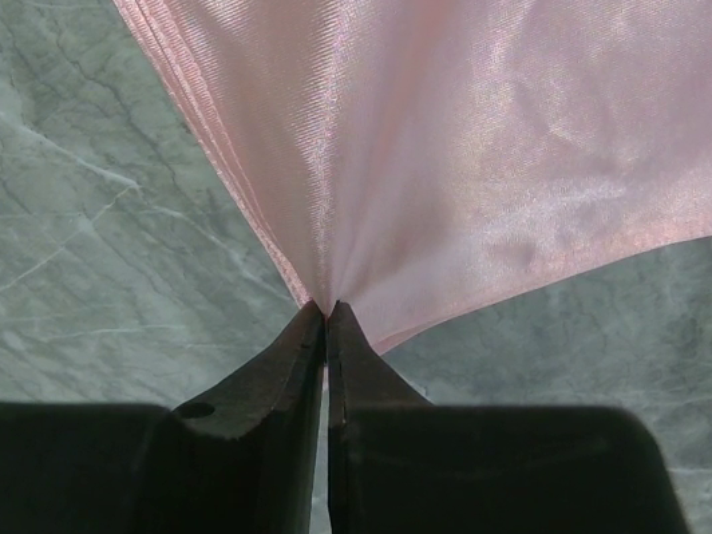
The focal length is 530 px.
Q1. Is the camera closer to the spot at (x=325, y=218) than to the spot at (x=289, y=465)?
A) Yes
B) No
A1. B

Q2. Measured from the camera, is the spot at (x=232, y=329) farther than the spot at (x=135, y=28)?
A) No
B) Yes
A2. B

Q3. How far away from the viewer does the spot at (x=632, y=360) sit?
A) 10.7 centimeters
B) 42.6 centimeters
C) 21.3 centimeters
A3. C

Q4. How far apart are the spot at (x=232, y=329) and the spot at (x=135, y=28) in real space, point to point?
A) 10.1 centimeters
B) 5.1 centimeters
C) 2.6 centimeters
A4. A

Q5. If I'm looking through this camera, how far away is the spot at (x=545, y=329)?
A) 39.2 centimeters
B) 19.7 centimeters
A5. B

